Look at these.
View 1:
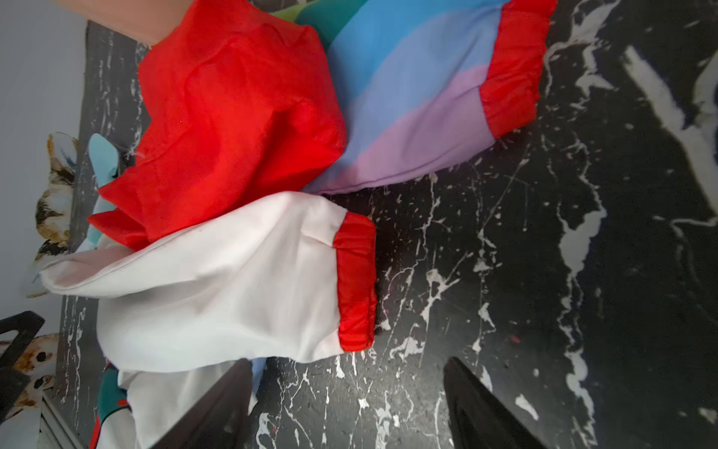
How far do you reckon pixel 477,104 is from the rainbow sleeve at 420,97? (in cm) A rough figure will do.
about 3 centimeters
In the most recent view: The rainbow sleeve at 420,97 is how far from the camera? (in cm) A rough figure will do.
about 13 centimeters
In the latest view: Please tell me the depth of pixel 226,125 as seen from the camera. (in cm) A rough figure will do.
about 13 centimeters
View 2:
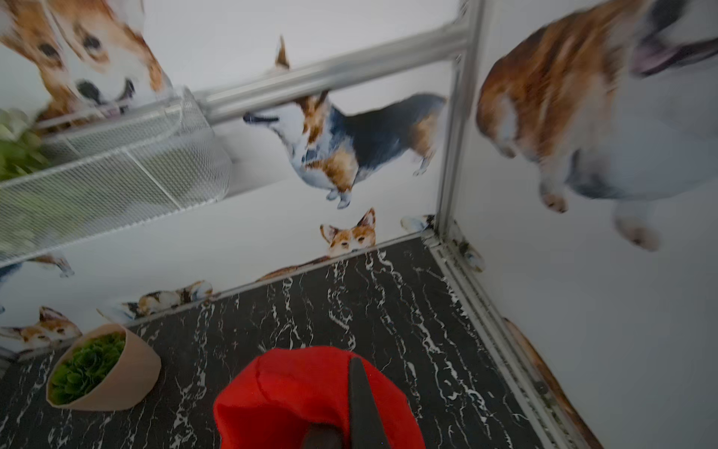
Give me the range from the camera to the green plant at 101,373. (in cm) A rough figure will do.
about 46 centimeters
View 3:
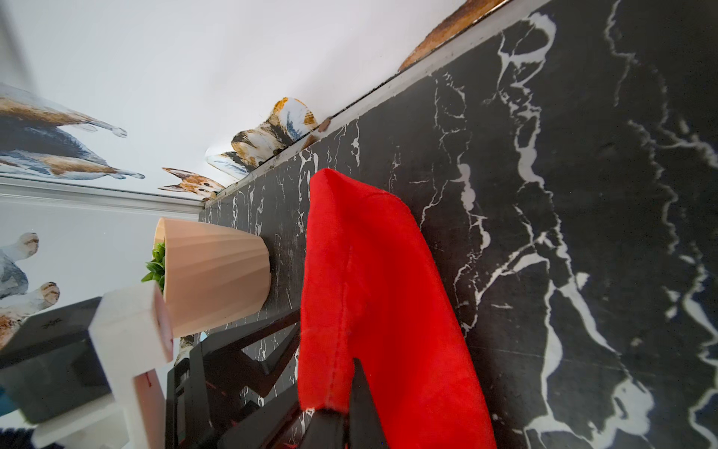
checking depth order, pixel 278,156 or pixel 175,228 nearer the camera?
pixel 175,228
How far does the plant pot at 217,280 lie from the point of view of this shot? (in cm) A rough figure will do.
about 28 centimeters
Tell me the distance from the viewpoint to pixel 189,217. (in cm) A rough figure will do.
about 66 centimeters
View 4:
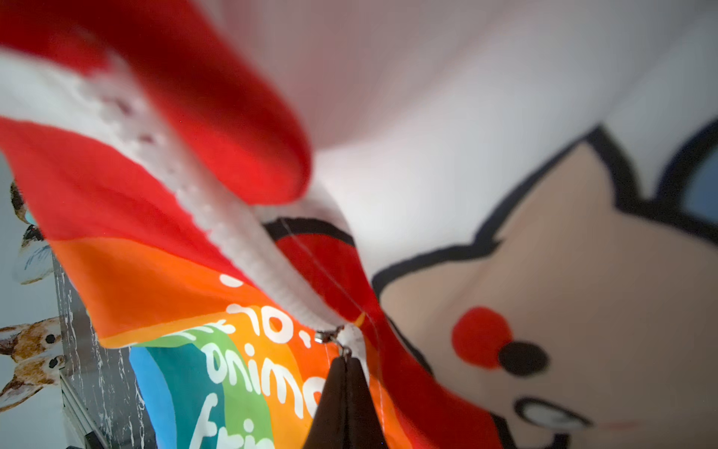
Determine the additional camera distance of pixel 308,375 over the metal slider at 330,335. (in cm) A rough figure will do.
about 2 centimeters
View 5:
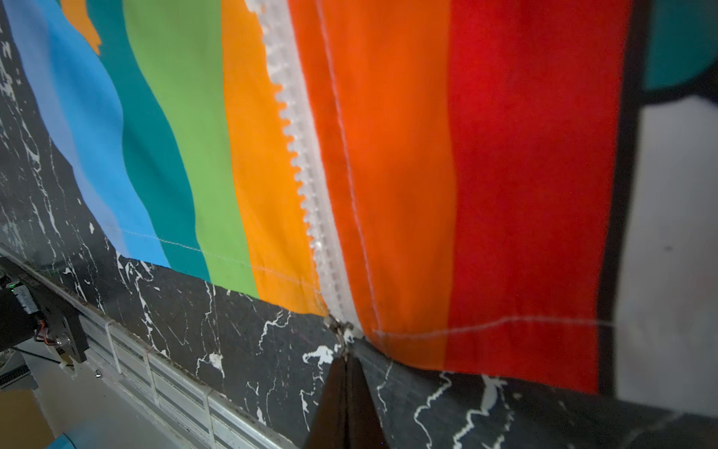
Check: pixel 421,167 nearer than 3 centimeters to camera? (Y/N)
N
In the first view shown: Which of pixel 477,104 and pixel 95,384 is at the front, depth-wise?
pixel 477,104
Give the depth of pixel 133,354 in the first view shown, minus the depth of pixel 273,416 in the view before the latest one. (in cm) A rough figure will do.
3 centimeters
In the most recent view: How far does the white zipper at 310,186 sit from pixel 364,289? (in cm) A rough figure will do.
about 4 centimeters
